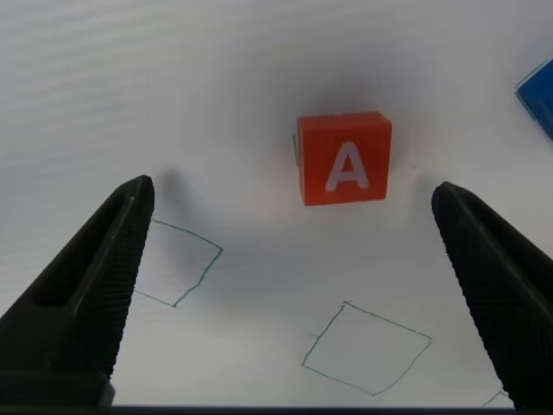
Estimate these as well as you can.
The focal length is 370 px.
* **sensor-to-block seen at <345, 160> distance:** 12.2 cm
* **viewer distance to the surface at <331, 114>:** 13.2 cm
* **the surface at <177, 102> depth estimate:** 12.5 cm
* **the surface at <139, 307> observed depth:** 16.5 cm
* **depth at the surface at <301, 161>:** 12.7 cm
